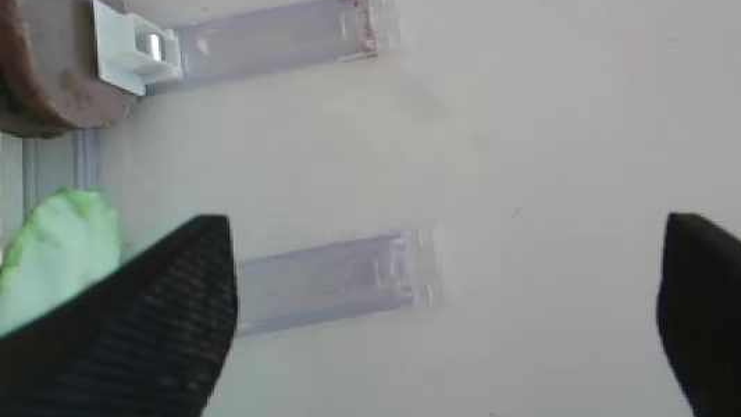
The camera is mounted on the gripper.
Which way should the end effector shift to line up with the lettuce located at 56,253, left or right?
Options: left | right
left
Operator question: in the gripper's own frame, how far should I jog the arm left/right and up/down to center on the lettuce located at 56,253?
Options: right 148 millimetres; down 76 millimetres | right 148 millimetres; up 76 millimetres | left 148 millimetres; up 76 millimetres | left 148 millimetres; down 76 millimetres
left 148 millimetres; down 76 millimetres
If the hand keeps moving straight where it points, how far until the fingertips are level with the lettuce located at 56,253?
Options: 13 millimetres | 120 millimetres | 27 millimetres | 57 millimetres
120 millimetres
